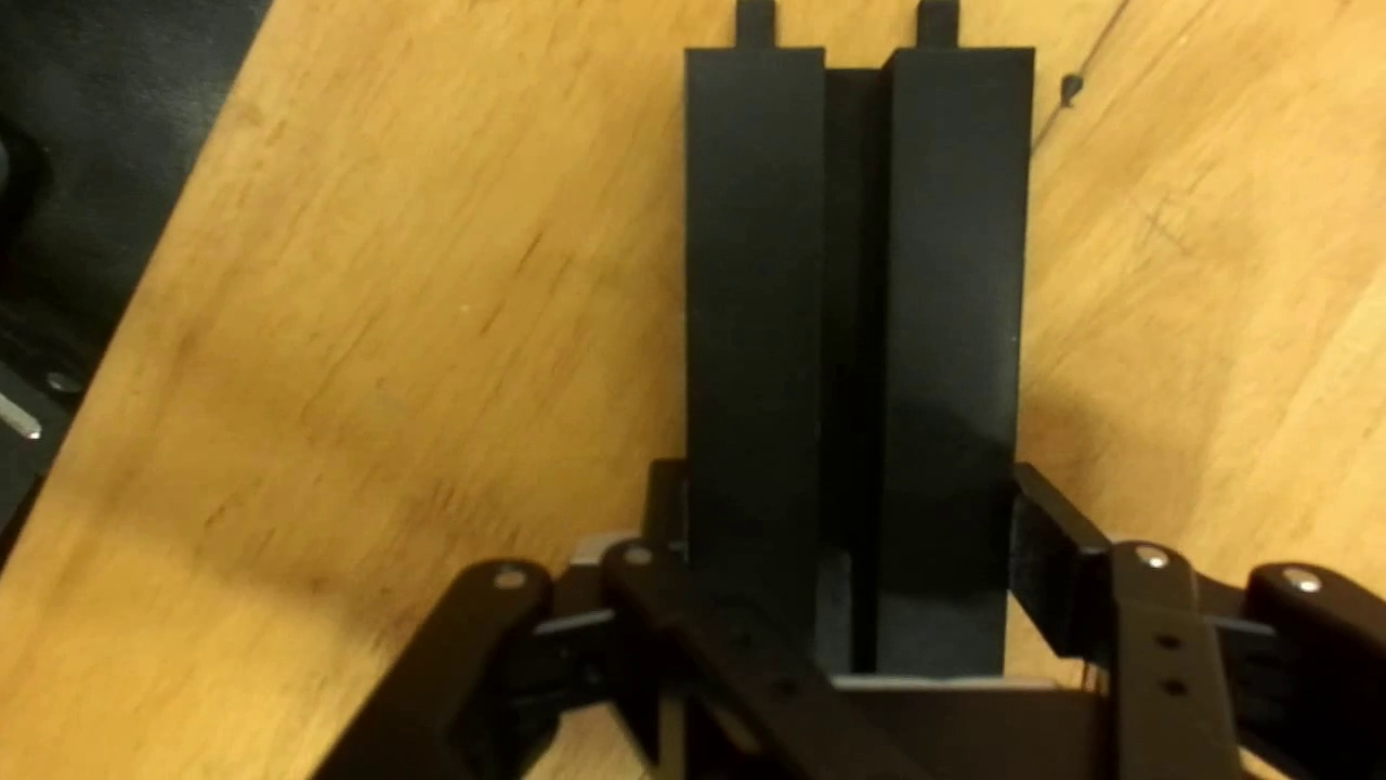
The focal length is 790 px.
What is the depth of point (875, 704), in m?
0.08
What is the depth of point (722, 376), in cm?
14.9
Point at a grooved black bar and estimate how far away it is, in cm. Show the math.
Position in the image: (959, 88)
Endpoints: (886, 360), (1017, 362)
Apparent size = √((1017 - 886)² + (362 - 360)²) = 131 px
Real size ≈ 2.5 cm
Depth = focal length · real size / apparent size = 790 · 2.5 / 131 = 15.1 cm
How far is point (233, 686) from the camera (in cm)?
17.6
